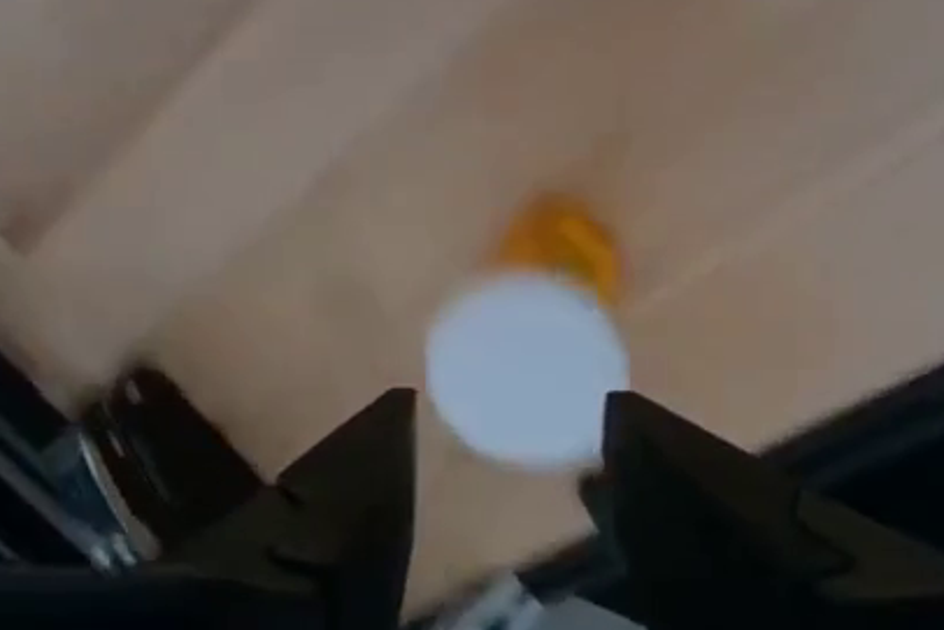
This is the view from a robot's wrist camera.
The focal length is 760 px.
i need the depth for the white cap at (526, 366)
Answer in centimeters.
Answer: 17.7
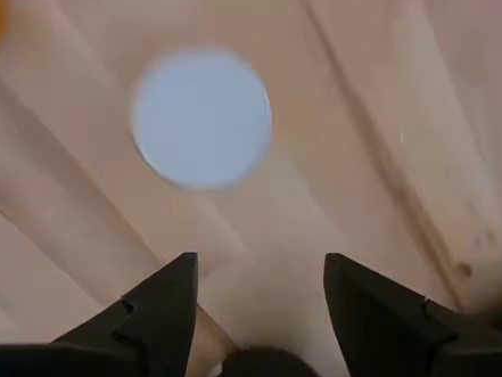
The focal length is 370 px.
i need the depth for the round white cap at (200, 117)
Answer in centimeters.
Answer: 11.8
